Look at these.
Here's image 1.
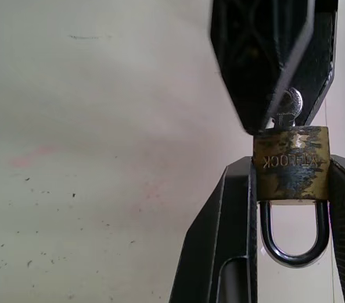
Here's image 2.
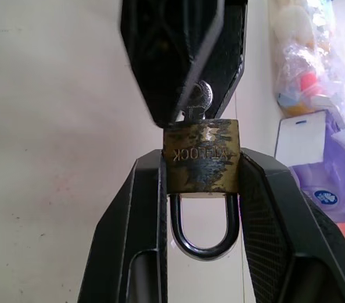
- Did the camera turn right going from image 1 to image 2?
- Yes
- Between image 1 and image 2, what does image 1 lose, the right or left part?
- Right
